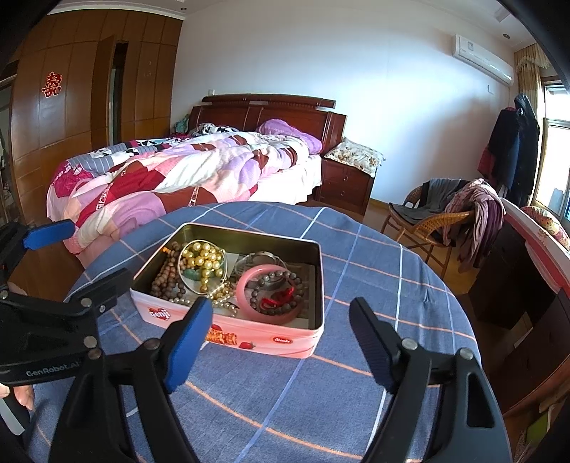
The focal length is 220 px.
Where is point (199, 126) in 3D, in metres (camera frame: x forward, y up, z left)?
(2.108, 1.311, 0.892)

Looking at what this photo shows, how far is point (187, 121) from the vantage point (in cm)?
252.6

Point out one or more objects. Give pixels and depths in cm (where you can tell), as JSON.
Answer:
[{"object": "pink bangle", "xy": [245, 304]}, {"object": "dark bead bracelet", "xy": [281, 281]}, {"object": "gold bangle", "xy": [213, 264]}, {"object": "bed", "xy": [170, 178], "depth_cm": 75.8}, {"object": "open pink tin", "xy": [270, 338], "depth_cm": 17.6}, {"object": "wicker chair", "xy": [427, 221], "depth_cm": 82.7}]

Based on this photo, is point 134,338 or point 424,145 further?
point 424,145

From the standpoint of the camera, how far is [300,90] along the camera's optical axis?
1.991 meters

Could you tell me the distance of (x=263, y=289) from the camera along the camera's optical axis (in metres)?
0.253

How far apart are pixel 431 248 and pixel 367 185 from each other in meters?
0.863

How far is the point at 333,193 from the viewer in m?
2.033

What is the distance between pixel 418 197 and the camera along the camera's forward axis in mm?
1186

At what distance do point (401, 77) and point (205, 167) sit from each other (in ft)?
7.199

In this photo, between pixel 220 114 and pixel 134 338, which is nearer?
pixel 134 338

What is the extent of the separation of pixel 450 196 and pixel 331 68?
6.061ft

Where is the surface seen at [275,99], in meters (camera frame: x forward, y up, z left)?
(2.050, 1.584, 0.029)

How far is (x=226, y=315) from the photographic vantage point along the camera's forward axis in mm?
224

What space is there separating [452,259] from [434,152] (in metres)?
1.426

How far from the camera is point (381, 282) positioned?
0.961ft

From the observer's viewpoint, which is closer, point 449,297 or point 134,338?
point 134,338

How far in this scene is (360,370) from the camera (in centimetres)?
17.8
